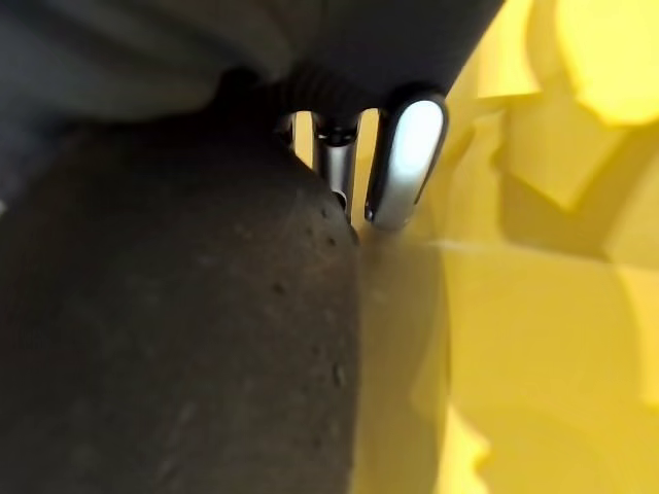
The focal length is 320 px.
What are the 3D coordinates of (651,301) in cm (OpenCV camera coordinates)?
(10.7, 1.2, 10.2)

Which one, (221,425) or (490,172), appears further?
(490,172)

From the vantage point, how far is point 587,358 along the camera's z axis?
0.105 metres

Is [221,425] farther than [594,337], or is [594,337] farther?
[594,337]

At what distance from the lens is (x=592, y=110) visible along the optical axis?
0.123 meters

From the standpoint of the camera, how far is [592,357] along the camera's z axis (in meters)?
0.104

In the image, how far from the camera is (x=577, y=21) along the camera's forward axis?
0.407 feet

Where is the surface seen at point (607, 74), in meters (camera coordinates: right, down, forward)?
(0.109, -0.070, 0.119)

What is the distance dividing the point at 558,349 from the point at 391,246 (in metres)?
0.069

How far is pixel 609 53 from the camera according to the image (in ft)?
0.389

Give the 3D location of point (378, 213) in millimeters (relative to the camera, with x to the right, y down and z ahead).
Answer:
(23, -18, 117)

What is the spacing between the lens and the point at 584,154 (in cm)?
12.0

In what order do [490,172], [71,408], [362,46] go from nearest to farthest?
[71,408]
[362,46]
[490,172]

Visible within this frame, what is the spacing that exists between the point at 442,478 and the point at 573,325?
68 mm

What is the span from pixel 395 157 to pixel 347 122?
0.017m

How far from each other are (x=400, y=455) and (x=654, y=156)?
137 millimetres

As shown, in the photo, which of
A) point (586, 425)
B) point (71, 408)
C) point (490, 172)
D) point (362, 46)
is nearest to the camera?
point (71, 408)

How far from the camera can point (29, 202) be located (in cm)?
4.4

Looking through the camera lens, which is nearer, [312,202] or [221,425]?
[221,425]

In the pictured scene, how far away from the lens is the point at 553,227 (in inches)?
4.72

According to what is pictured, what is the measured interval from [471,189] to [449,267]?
3.4cm

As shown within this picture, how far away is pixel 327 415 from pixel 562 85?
154mm

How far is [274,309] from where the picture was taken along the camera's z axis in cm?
5.6
